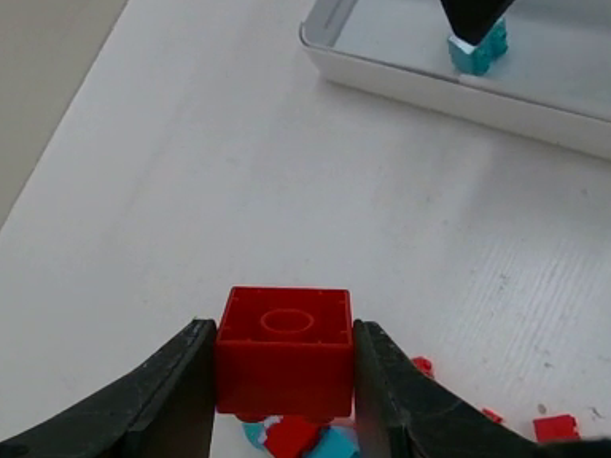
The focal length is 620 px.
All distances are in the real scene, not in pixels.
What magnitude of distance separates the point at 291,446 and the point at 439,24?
300 mm

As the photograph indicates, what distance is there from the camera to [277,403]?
0.457 feet

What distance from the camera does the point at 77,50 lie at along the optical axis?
0.565m

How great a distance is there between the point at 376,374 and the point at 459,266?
289mm

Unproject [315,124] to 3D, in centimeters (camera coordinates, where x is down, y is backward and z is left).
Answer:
(-7.6, -46.5, -0.8)

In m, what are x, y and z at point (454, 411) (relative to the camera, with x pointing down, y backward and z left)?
(0.026, -0.087, -0.021)

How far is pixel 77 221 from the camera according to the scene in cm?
53.7

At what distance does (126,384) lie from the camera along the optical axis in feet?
0.334

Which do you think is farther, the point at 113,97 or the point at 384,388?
the point at 113,97

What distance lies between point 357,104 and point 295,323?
32.9cm

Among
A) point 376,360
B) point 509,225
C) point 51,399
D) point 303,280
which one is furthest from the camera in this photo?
point 51,399

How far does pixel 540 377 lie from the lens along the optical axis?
34.2cm

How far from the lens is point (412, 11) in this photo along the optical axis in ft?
1.495

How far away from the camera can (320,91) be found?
47.3cm

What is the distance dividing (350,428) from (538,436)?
0.337ft

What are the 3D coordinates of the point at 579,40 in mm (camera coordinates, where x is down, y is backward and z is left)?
(-117, -392, -171)

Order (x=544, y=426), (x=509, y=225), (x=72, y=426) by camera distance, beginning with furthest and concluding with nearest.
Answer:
(x=509, y=225) → (x=544, y=426) → (x=72, y=426)

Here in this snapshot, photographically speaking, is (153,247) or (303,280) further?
(153,247)

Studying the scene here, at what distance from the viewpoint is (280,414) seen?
14.1cm

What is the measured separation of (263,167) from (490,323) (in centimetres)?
20.5

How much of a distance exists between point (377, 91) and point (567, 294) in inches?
7.50

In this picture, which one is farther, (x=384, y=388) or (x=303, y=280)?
(x=303, y=280)

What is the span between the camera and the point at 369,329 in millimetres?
134
